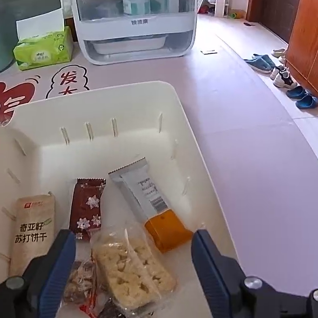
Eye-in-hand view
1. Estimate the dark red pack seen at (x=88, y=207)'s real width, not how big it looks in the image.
3.5 centimeters
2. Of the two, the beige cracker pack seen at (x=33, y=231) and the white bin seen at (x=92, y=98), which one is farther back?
the white bin
